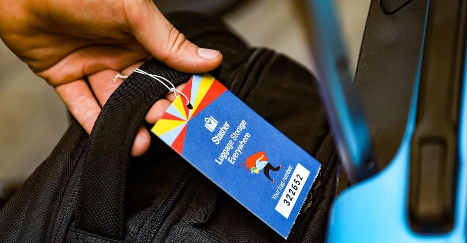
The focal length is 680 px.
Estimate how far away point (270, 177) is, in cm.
47.8
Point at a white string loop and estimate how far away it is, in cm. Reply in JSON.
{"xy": [160, 81], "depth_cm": 49.3}
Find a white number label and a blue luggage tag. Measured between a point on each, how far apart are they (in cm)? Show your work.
White number label: at (292, 190), depth: about 48.3 cm
Blue luggage tag: at (239, 152), depth: about 47.8 cm
Difference across the image: about 4.7 cm
Depth difference = 48.3 - 47.8 = 0.5 cm
Distance = sqrt(difference across the image^2 + depth difference^2) = sqrt(4.7^2 + 0.5^2) = 4.7 cm
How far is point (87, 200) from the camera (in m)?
0.47
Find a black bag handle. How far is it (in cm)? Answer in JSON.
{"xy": [116, 149], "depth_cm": 47.1}
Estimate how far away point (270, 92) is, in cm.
54.8
